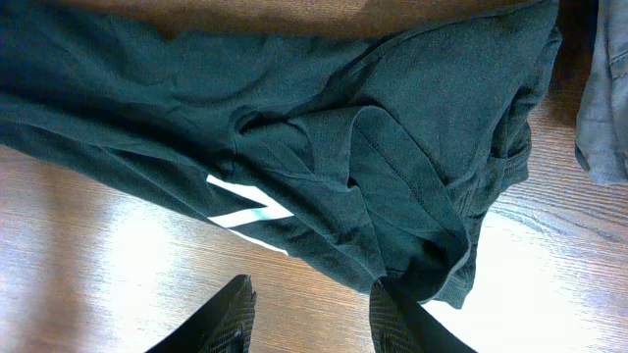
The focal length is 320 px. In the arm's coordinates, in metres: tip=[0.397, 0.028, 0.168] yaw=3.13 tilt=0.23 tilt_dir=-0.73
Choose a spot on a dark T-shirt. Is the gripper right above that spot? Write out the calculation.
Dark T-shirt: at (339, 146)
Where the gripper would land: (343, 178)
Offset right in the image ≈ -0.003 m
Offset up in the image ≈ 0.021 m
Image right, in the arm's axes = (cos(yaw), sin(yaw)) = (cos(3.13), sin(3.13)) = (-1.000, 0.012)
Image up, in the arm's axes = (-sin(yaw), cos(yaw)) = (-0.012, -1.000)
Move = offset right · image right + offset up · image up = -0.003 · (-1.000, 0.012) + 0.021 · (-0.012, -1.000) = (0.003, -0.021) m
Target = tip + move = (0.397, 0.028) + (0.003, -0.021) = (0.400, 0.007) m
Distance to move = √(0.003² + (-0.021)²) = 0.021 m
Lined up (within 0.02 m)? 0.021 ≥ 0.02, so no
